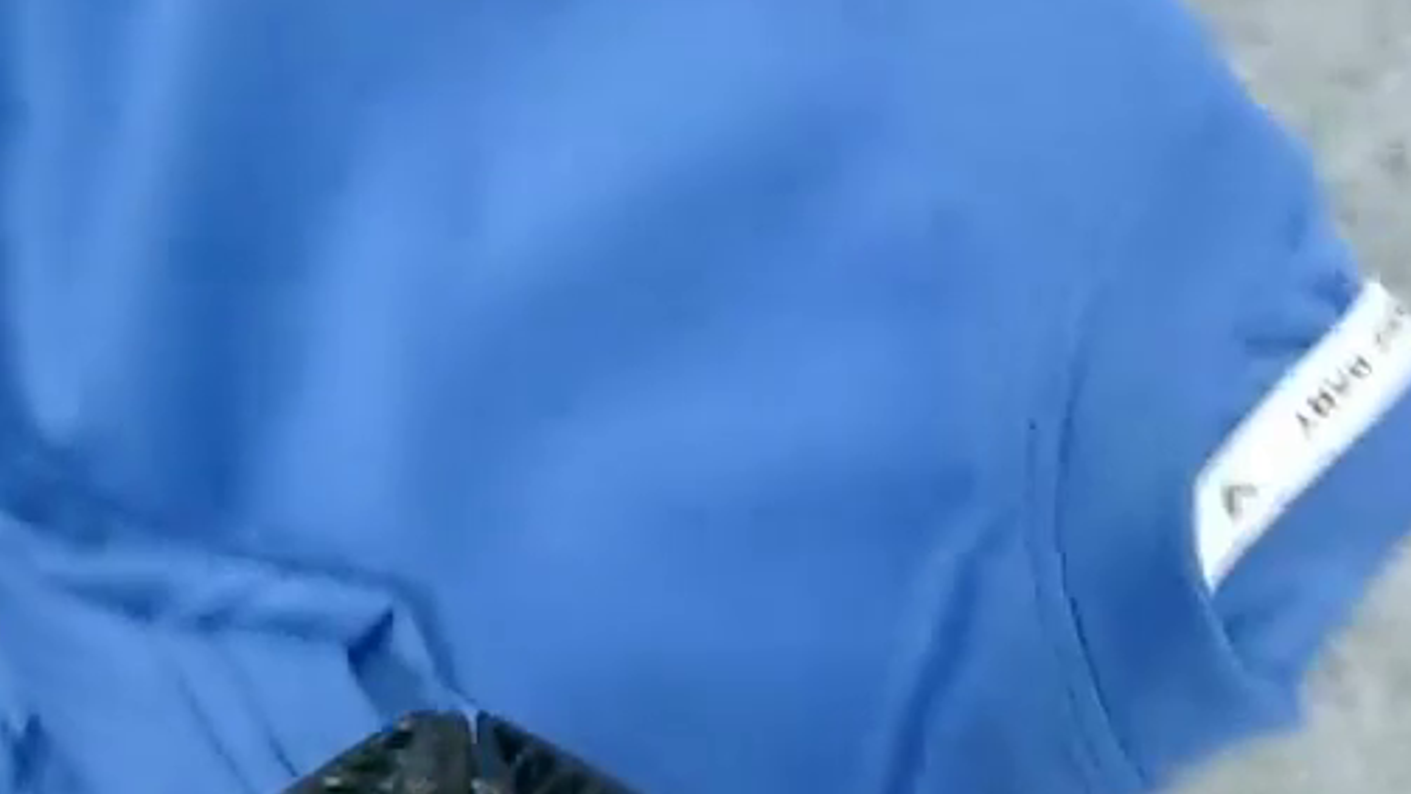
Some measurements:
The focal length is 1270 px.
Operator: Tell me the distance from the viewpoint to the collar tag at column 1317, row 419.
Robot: 183 mm
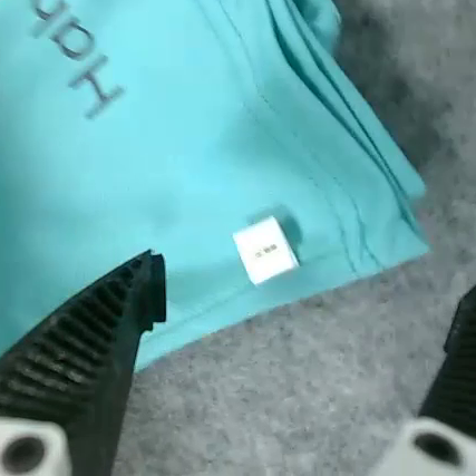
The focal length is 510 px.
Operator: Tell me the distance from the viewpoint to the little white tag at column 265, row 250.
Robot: 164 mm
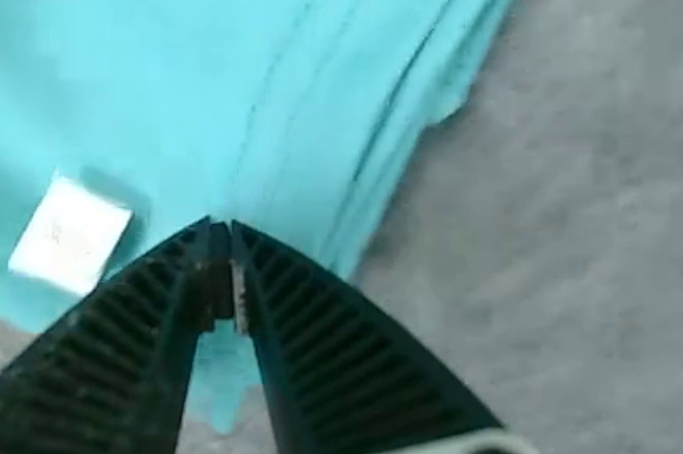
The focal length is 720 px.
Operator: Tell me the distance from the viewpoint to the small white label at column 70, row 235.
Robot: 147 mm
